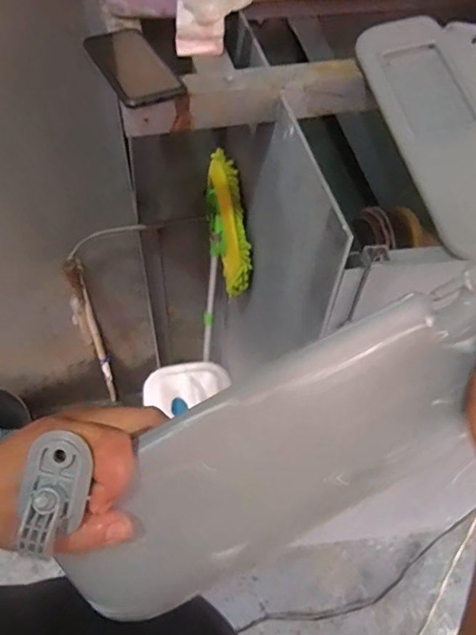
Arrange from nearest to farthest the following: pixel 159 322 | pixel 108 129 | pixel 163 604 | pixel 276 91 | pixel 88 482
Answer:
pixel 88 482 < pixel 163 604 < pixel 276 91 < pixel 108 129 < pixel 159 322

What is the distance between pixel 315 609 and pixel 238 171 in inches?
47.21

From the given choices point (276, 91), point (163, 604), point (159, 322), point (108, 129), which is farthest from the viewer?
point (159, 322)

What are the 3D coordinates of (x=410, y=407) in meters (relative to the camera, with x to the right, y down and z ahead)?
(0.124, 0.066, 0.362)

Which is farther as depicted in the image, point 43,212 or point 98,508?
point 43,212

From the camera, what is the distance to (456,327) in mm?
355

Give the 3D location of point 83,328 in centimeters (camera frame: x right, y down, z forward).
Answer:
(-33.7, 2.5, 109.7)

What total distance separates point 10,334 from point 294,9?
1.039 m

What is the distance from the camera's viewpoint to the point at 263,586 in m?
1.409

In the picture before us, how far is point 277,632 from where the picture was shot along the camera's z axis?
1346 millimetres

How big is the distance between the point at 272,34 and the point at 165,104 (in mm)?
384

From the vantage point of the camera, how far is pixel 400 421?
36.4cm

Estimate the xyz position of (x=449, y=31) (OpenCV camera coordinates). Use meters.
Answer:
(0.277, -0.371, 0.704)

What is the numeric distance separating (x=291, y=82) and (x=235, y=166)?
0.293 meters

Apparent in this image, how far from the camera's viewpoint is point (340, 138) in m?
1.024

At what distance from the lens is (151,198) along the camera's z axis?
1.134 metres

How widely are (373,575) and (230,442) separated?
139.2 centimetres

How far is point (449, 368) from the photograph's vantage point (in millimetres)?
361

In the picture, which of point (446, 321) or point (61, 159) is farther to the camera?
point (61, 159)

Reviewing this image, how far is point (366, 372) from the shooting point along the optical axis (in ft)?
1.106

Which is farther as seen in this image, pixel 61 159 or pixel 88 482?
pixel 61 159

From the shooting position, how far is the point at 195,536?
33.3 cm

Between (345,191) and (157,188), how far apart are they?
1.311 ft
